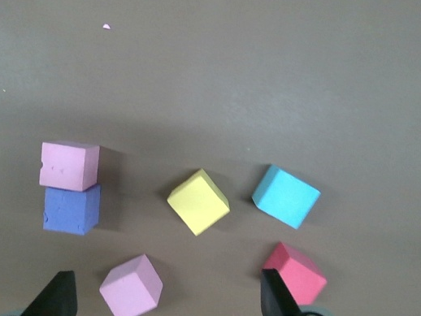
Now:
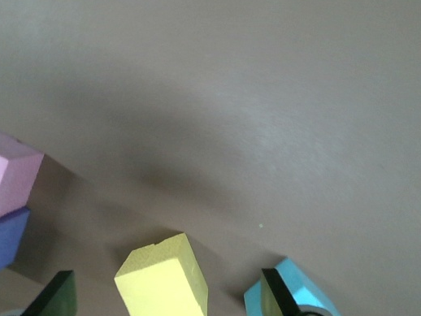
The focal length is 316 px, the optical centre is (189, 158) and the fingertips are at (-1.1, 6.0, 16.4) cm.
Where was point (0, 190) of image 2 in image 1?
[84, 169]
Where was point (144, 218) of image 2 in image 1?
[174, 168]
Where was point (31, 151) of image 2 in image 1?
[92, 145]
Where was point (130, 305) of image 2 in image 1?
[181, 213]
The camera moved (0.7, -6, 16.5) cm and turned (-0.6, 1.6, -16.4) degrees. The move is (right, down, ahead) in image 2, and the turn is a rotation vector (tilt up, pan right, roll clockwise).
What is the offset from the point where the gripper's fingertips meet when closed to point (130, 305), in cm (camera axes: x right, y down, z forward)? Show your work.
In image 1: (181, 213)
Lens distortion: small
With the camera's turn undone = (181, 213) rotated by (0.6, -1.6, 16.4) degrees = (158, 204)
Parallax in y = 204 − 305 = -101 px
Pixels from centre = 204 − 158 = 46 px
Depth = (focal length × move down − pixels from centre × move ahead) ÷ parallax = (316 × (-6) − 46 × 16.5) ÷ (-101) = (-1896 − 759) ÷ (-101) = -2655 ÷ (-101) = 26.3 cm
Right of the camera = (x − centre x) × depth ÷ focal length = (130 − 189) × 26.3 ÷ 316 = -4.9 cm
Down from the camera = (y − centre y) × depth ÷ focal length = (305 − 158) × 26.3 ÷ 316 = 12.2 cm
From the fingertips = (right, down, depth) − fingertips = (-4.9, 12.2, 26.3) − (-1.1, 6.0, 16.4) = (-3.8, 6.2, 9.9) cm
Would closing now pinch that exact spot? no
